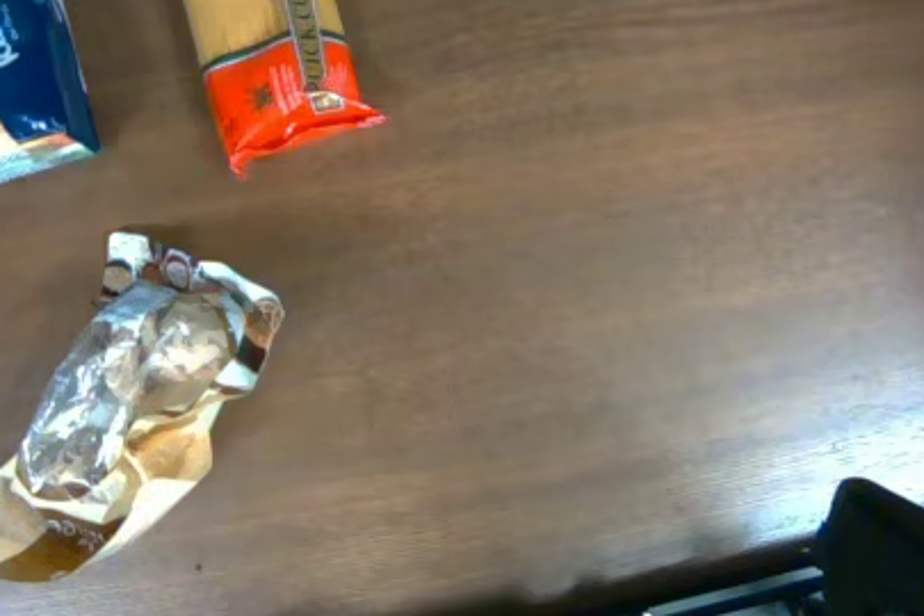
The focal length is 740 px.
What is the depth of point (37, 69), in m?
0.369
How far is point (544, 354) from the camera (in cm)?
43.2
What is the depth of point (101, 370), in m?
0.366
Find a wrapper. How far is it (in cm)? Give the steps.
Position in the image: (169, 347)
Edge pixels: (40, 580), (207, 263)
Size in pixels = sqrt((207 - 40)^2 + (580 - 263)^2) = 358 px
True size: about 18.0 cm
Distance = focal length * true size / size in pixels = 740 * 18.0 / 358 = 37.2 cm
